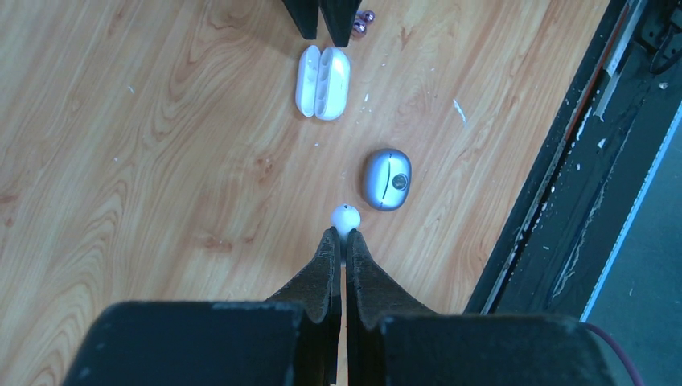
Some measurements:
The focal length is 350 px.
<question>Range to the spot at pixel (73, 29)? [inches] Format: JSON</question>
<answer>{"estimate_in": 11.7}</answer>
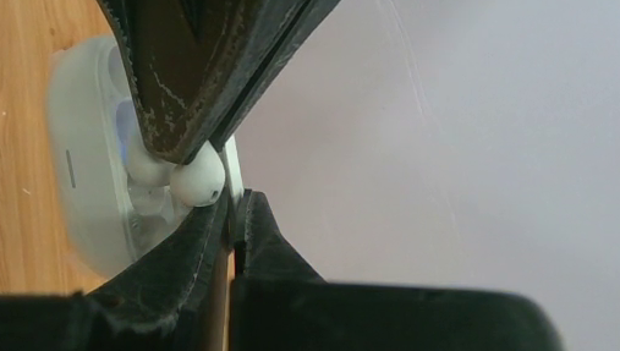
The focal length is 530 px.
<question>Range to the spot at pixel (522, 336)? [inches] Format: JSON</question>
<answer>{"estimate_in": 1.4}</answer>
